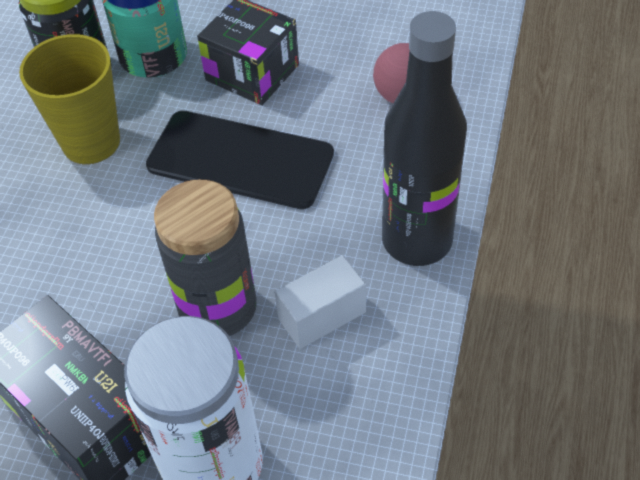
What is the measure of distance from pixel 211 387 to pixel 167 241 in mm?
137

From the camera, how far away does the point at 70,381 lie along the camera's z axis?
65.8 cm

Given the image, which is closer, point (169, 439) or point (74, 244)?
point (169, 439)

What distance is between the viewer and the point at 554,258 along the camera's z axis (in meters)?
1.715

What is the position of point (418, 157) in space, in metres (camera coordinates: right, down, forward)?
(0.070, -0.059, 0.683)

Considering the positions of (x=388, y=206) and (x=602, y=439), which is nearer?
(x=388, y=206)

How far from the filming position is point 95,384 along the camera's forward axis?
2.150 ft

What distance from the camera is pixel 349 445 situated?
27.59 inches

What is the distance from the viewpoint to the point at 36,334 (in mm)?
681

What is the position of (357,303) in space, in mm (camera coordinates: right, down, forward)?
(29, 50, 748)

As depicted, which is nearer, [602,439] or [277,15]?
[277,15]

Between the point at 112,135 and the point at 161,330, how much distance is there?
0.324 metres

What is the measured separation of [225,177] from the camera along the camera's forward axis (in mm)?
845

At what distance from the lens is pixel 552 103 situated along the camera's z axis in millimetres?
1938

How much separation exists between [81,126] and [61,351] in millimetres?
233

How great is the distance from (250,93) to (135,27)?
120 millimetres

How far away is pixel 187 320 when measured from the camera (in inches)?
23.25
